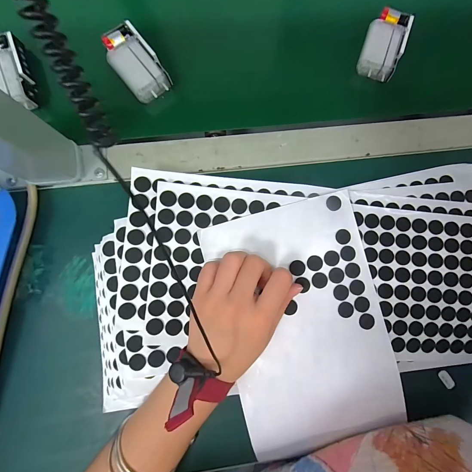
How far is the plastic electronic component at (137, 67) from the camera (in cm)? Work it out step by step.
Edges: (108, 30), (161, 95)
Real size ≈ 8.9 cm
Apparent size = sqrt((161 - 108)^2 + (95 - 30)^2) = 84 px
Focal length ≈ 260 px
Distance from the camera = focal length * real size / apparent size = 260 * 8.9 / 84 = 27.5 cm
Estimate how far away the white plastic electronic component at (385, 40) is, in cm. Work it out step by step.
Edges: (396, 9), (373, 80)
Real size ≈ 8.5 cm
Apparent size = sqrt((396 - 373)^2 + (80 - 9)^2) = 75 px
Distance from the camera = focal length * real size / apparent size = 260 * 8.5 / 75 = 29.5 cm
